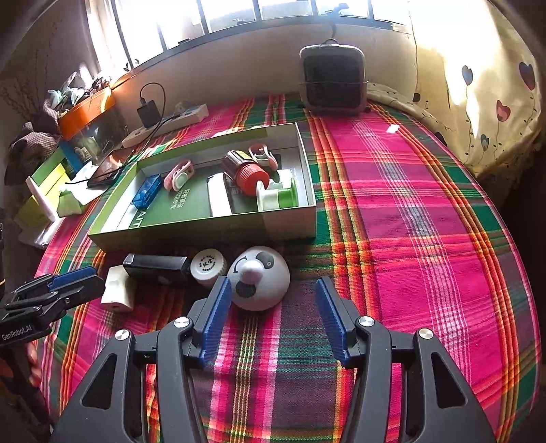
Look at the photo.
The distance of the green box at pixel column 290, row 222 from the small heater at pixel column 333, row 80 is about 11.1 inches.
The estimated depth of the small white round jar at pixel column 209, row 266 from the camera is 5.5 inches.
The segment joining the spot at column 297, row 388 and the white panda dome at pixel column 261, row 276 has a length of 2.9 inches.
The white panda dome at pixel column 261, row 276 sits 5.0 inches from the camera.
